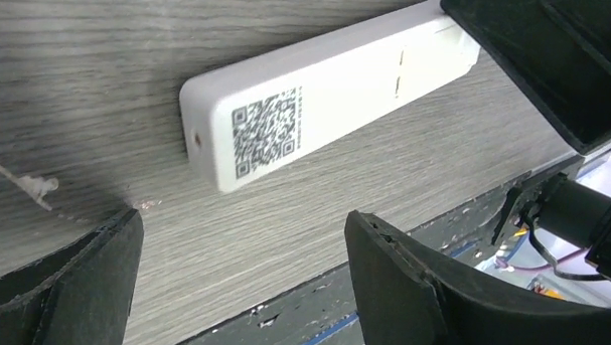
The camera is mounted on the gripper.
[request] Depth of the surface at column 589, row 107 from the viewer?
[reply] 162mm
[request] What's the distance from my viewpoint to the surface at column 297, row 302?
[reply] 259mm
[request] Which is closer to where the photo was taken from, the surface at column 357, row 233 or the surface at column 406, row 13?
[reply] the surface at column 357, row 233
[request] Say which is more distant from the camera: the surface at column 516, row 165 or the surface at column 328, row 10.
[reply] the surface at column 516, row 165
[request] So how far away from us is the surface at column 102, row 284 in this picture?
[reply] 102mm
